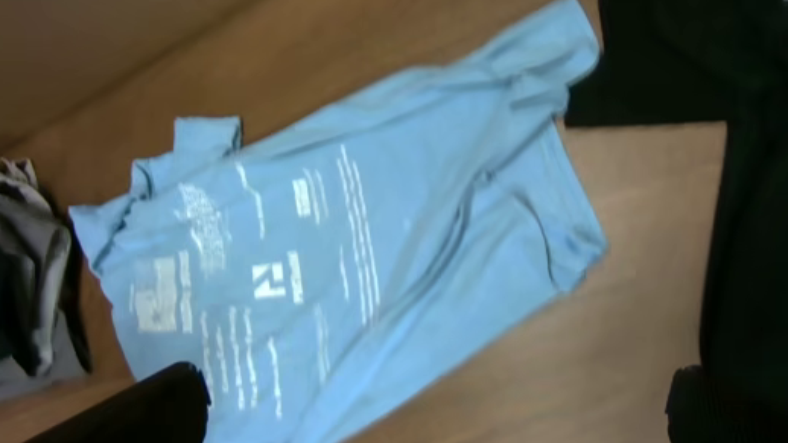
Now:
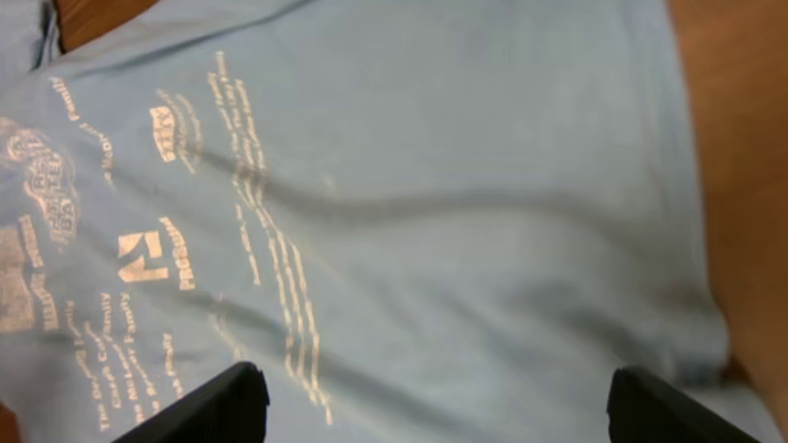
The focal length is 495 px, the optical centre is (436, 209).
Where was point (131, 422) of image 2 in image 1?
[239, 406]
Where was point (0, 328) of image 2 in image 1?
[153, 328]
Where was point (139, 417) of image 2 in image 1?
[246, 403]
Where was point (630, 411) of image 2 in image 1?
on the gripper
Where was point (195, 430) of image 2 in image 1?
on the gripper
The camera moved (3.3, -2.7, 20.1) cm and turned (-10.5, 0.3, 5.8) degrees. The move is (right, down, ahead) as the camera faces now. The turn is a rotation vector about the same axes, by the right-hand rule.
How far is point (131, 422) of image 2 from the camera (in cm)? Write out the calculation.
Match in image 1: (239, 406)
Lens distortion: small
Corrected for the turn = (239, 406) rotated by (10.5, -0.3, -5.8) degrees = (263, 325)
Disparity in x = 263 − 131 = 132 px
Pixels from centre = 263 − 436 = -173 px
Depth = (focal length × move right − pixels from centre × move ahead) ÷ disparity = (495 × 3.3 − (-173) × 20.1) ÷ 132 = (1633.5 − (-3477.3)) ÷ 132 = 5110.8 ÷ 132 = 38.7 cm
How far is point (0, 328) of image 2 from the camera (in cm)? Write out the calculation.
Match in image 1: (153, 328)
Lens distortion: small
Corrected for the turn = (153, 328) rotated by (10.5, -0.3, -5.8) degrees = (167, 262)
Disparity in x = 167 − 0 = 167 px
Pixels from centre = 167 − 436 = -269 px
Depth = (focal length × move right − pixels from centre × move ahead) ÷ disparity = (495 × 3.3 − (-269) × 20.1) ÷ 167 = (1633.5 − (-5406.9)) ÷ 167 = 7040.4 ÷ 167 = 42.2 cm
